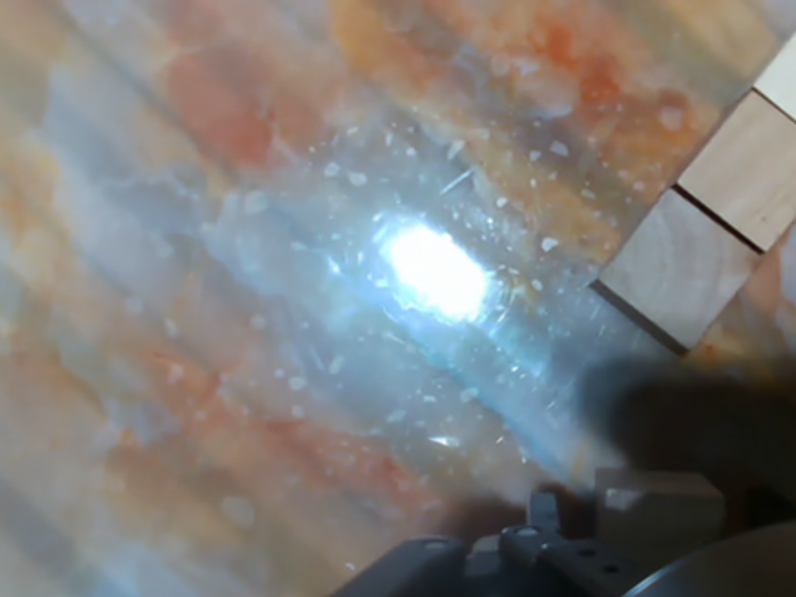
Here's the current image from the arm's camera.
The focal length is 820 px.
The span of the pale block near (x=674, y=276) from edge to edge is 2.9 cm.
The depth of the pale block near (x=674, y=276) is 20.7 cm.
